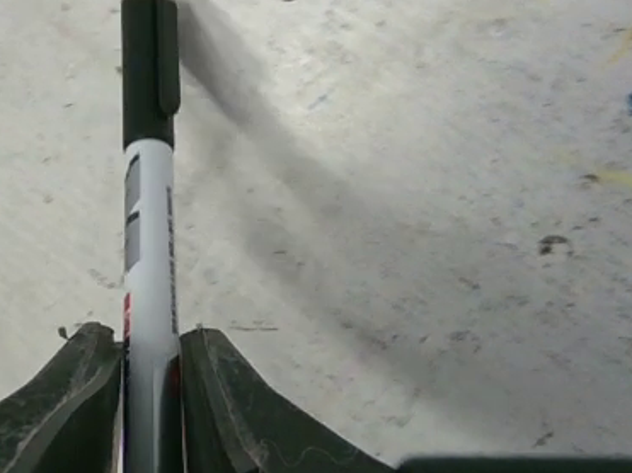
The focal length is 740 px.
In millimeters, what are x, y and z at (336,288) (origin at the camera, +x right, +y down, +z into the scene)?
(4, 12, 182)

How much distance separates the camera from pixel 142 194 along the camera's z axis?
0.14 m

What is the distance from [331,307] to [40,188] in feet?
0.29

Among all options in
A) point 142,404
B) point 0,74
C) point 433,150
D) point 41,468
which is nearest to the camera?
point 41,468

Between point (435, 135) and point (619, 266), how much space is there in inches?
1.75

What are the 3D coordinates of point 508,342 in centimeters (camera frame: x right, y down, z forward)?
(4.1, 2.3, 17.4)

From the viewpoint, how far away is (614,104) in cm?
15.4

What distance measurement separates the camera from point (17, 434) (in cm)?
8.0

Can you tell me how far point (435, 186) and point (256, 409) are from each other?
86 mm

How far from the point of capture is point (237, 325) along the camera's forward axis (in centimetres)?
19.3

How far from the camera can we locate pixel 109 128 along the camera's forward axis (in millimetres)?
187

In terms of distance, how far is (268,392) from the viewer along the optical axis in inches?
4.03

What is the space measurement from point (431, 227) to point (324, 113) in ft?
0.11

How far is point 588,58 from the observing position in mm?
152

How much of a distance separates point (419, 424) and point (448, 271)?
0.132 feet

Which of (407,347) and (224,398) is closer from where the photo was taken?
(224,398)

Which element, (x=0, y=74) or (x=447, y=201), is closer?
(x=447, y=201)

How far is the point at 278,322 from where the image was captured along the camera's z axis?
7.47 inches

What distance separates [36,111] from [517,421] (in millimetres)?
143

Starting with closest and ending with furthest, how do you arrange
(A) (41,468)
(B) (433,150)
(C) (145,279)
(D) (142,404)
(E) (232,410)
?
(A) (41,468) < (E) (232,410) < (D) (142,404) < (C) (145,279) < (B) (433,150)

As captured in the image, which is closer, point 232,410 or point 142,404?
point 232,410

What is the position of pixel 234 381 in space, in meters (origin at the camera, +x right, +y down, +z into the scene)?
(-0.012, 0.021, 0.104)

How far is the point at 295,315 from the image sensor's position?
18.8 centimetres
